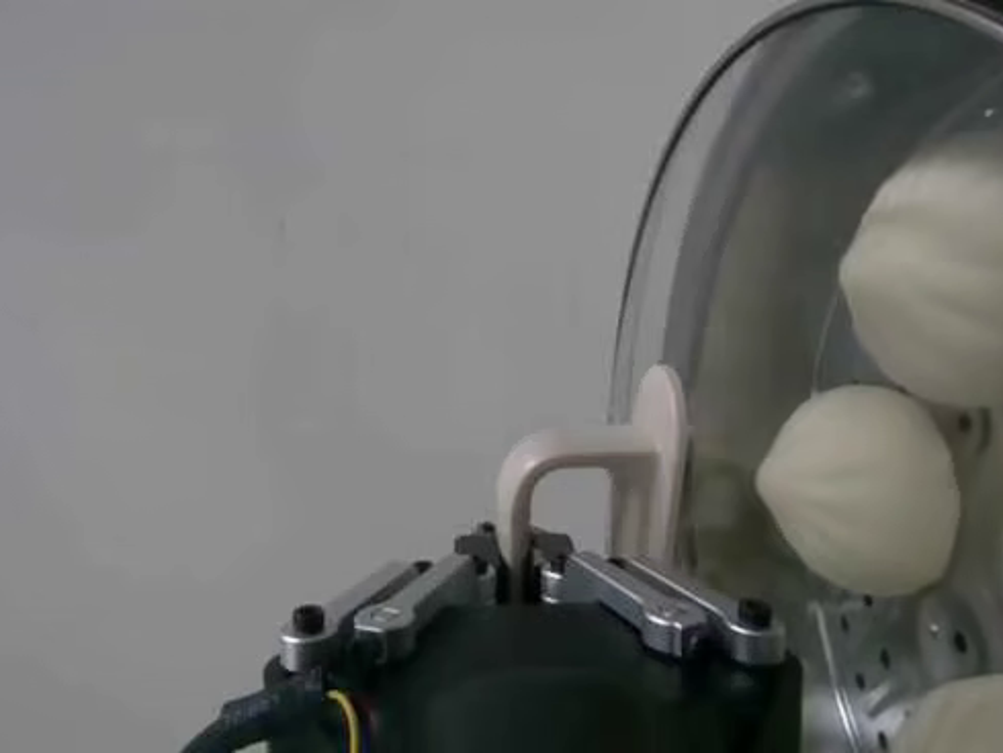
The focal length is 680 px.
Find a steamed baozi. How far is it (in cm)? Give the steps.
Position in the image: (868, 488)
Edge pixels: (788, 541), (946, 446)
Span in pixels = √((946 − 788)² + (541 − 446)²) = 184 px
Physical span ≈ 6.2 cm
Distance = focal length × physical span / span in pixels = 680 × 6.2 / 184 = 22.9 cm
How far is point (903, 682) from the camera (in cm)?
25.1
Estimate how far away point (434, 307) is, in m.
0.504
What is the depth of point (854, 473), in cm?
23.1
